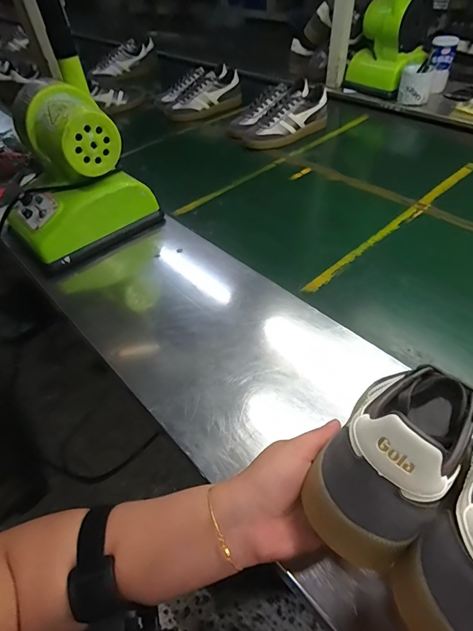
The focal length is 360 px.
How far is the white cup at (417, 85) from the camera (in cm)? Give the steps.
Endpoints: (419, 64), (411, 106)
Physical size ≈ 11.9 cm
Apparent size = √((419 − 411)² + (106 − 64)²) = 43 px
Distance = focal length × physical size ÷ apparent size = 360 × 11.9 ÷ 43 = 99.6 cm
